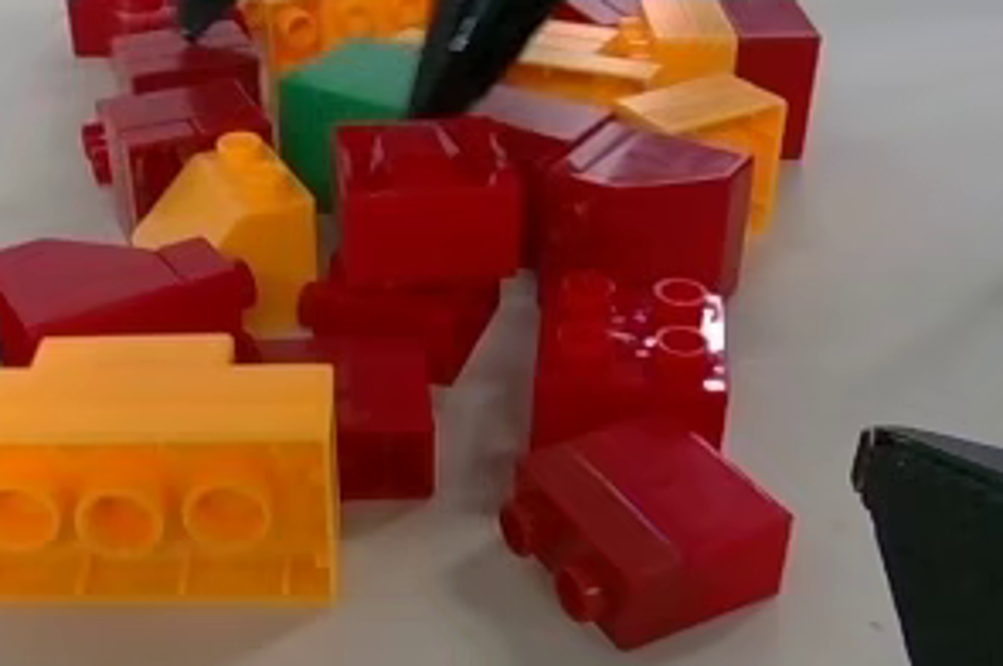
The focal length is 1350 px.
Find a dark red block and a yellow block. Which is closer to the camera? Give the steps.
Dark red block: pixel (185, 300), depth ≈ 19.9 cm
Yellow block: pixel (236, 198), depth ≈ 22.6 cm
Comparison: 19.9 < 22.6
Answer: dark red block
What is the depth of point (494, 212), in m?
0.212
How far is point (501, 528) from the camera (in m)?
0.184
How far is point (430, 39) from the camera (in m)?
0.257
